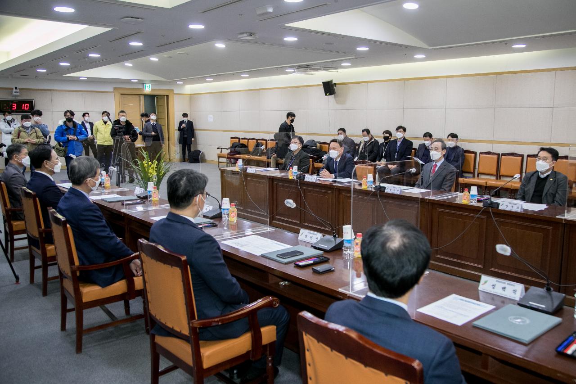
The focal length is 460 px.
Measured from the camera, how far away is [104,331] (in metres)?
3.32

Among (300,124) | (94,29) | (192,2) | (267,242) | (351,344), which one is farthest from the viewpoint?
(300,124)

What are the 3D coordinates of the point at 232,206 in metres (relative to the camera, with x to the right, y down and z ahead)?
(-0.45, 0.12, 3.71)

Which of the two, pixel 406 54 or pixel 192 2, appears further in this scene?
pixel 406 54

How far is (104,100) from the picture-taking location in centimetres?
1447

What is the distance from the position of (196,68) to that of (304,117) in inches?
118

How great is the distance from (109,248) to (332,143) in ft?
12.8

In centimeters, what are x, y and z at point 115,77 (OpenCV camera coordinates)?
(-459, -304, 1209)

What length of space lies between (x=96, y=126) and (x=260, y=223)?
7399mm

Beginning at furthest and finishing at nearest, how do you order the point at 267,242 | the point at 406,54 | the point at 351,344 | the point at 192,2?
the point at 406,54 → the point at 192,2 → the point at 267,242 → the point at 351,344

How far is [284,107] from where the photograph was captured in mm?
12562

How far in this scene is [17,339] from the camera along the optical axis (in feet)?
10.5

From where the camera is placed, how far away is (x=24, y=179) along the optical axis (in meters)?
4.75

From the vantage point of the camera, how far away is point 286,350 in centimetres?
303

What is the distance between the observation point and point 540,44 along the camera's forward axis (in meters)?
6.74

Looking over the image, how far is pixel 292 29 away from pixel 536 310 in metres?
4.57

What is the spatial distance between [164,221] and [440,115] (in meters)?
7.75

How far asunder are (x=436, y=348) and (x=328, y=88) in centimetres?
1010

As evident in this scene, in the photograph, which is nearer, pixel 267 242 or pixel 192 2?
pixel 267 242

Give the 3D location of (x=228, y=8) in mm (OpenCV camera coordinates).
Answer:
(-588, -1806, 4488)

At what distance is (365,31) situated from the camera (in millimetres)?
6102

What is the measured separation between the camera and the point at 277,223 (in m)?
6.43

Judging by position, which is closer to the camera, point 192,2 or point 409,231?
point 409,231
